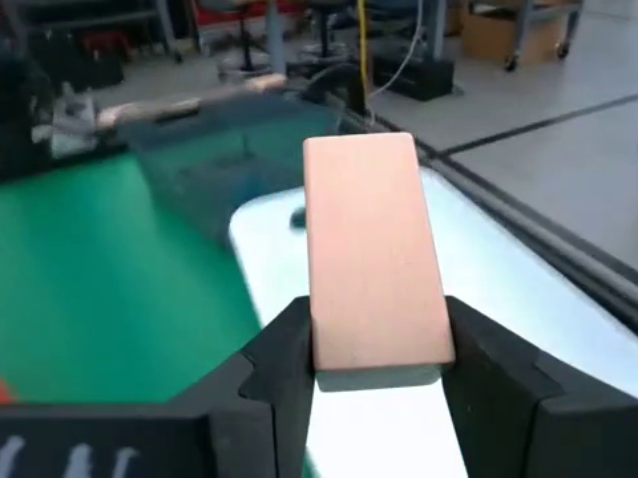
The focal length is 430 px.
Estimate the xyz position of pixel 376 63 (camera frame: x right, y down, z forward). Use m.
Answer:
(0.426, -1.292, 3.147)

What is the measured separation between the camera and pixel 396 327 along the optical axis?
98 millimetres

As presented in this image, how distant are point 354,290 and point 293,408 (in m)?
0.037

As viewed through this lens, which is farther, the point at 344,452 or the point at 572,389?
the point at 344,452

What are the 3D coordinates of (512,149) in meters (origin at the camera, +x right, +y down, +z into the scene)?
(1.041, -0.482, 2.284)

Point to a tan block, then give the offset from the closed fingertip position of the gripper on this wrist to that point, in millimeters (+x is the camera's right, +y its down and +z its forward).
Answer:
(374, 252), offset (1, -16, 2)

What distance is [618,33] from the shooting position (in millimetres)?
3938

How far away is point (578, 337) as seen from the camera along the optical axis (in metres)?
0.180

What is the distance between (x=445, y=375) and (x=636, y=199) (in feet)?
7.322

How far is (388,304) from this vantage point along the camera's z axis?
10.2cm

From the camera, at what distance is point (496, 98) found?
288.3 centimetres

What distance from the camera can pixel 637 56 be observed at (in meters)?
3.394

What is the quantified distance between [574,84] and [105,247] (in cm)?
349.4

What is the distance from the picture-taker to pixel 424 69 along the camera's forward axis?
285.2 centimetres

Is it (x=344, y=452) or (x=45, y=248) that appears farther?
(x=45, y=248)

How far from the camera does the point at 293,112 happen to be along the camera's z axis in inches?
16.46

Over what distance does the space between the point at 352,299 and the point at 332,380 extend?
0.020 metres

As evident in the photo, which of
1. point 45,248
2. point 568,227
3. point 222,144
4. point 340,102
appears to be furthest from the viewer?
point 568,227
